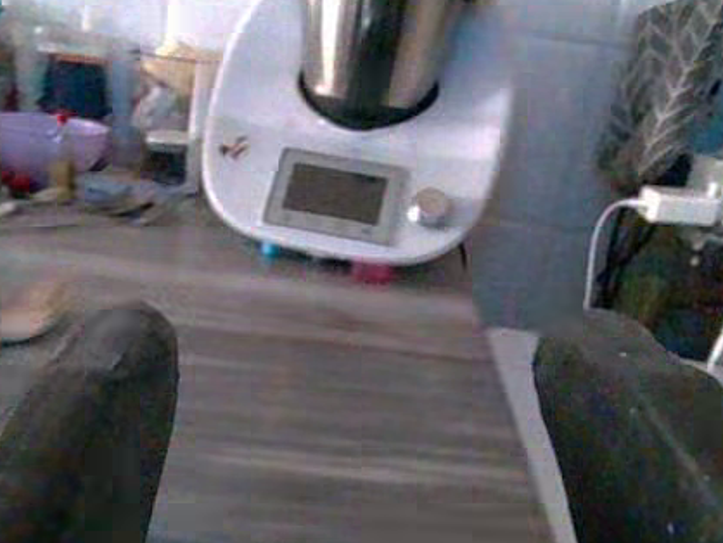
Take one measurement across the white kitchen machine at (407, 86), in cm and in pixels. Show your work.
Real span ≈ 28.8 cm
Edges: (228, 45), (508, 110)
Span in the image = √((508 − 228)² + (110 − 45)²) = 287 px
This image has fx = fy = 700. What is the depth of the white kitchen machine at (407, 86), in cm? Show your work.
Distance = focal length × real span / span in the image = 700 × 28.8 / 287 = 70.2 cm
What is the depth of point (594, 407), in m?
0.082
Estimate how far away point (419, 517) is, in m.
0.309
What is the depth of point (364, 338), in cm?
49.4
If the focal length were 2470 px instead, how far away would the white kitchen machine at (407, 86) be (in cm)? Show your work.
Distance = focal length × real span / span in the image = 2470 × 28.8 / 287 = 247.9 cm
